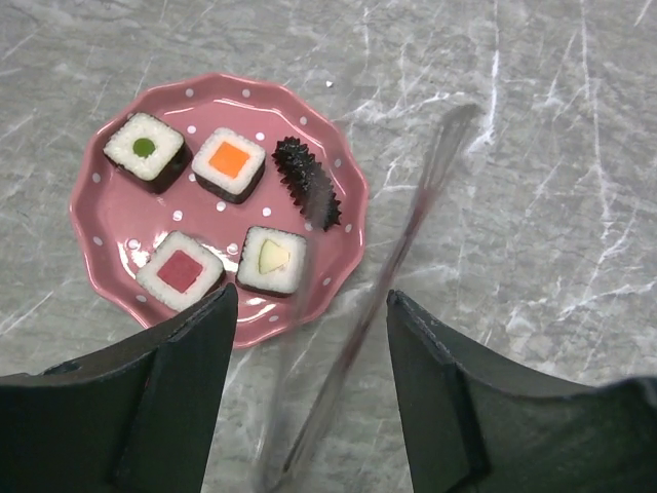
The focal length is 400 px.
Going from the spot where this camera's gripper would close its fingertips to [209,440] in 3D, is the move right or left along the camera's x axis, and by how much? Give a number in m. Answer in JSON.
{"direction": "left", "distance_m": 0.029}

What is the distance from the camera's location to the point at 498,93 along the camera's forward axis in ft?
1.207

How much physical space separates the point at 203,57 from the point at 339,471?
32.7cm

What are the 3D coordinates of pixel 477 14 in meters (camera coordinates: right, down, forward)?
(0.147, -0.228, 0.387)

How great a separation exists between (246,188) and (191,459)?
19.6 centimetres

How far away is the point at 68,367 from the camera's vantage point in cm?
7.6

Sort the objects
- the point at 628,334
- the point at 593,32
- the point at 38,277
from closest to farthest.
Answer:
the point at 38,277 < the point at 628,334 < the point at 593,32

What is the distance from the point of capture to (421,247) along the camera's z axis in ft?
1.037

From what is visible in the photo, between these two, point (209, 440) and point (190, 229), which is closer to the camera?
point (209, 440)

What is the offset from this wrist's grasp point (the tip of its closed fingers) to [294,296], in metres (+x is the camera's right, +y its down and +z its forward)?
(-0.017, 0.015, 0.130)

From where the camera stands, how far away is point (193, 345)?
10.3 cm

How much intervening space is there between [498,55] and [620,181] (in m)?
0.163

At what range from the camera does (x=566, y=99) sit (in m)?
0.381

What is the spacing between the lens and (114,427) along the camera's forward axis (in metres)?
0.066

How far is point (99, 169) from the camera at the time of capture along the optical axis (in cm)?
26.7

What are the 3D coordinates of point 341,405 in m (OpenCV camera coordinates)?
(0.010, 0.107, 0.276)

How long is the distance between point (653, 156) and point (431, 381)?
43.4 centimetres

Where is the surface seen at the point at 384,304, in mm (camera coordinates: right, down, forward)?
(43, 41, 299)

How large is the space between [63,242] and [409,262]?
0.807ft

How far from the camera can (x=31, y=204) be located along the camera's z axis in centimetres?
27.1

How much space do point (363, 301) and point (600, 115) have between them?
303 mm

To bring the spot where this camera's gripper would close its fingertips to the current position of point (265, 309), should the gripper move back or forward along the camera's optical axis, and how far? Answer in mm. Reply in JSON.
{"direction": "forward", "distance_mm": 125}

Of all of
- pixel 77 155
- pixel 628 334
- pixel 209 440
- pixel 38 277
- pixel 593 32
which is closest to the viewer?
pixel 209 440

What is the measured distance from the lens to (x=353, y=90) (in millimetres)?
340

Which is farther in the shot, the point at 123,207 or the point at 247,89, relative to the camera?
the point at 247,89

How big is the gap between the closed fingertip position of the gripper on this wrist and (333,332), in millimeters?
145

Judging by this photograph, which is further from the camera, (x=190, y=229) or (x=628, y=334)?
(x=628, y=334)
